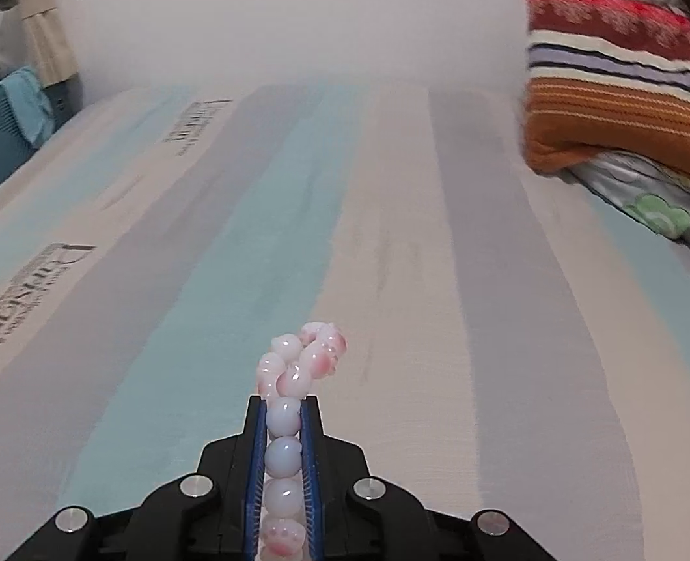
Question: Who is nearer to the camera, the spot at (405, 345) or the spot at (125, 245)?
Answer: the spot at (405, 345)

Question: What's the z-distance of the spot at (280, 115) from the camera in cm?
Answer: 83.2 centimetres

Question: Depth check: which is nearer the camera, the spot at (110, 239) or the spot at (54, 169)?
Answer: the spot at (110, 239)

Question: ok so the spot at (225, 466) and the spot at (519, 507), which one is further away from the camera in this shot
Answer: the spot at (519, 507)

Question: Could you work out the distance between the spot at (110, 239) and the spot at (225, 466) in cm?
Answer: 52.1 centimetres

